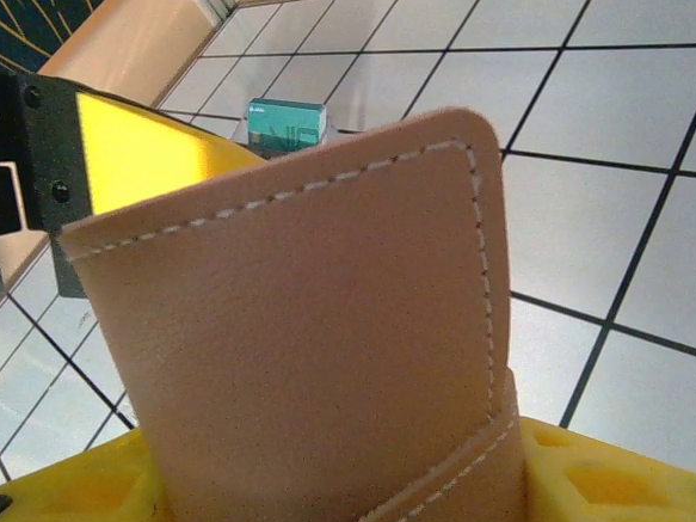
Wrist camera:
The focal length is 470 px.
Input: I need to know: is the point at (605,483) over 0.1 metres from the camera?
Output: No
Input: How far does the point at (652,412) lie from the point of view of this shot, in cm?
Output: 21.3 centimetres from the camera.
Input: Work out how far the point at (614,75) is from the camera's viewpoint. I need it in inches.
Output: It's about 12.6 inches away.
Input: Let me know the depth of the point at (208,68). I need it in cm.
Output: Depth: 63.1 centimetres.
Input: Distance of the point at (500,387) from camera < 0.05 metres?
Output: No
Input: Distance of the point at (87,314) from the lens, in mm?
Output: 461 millimetres, roughly.
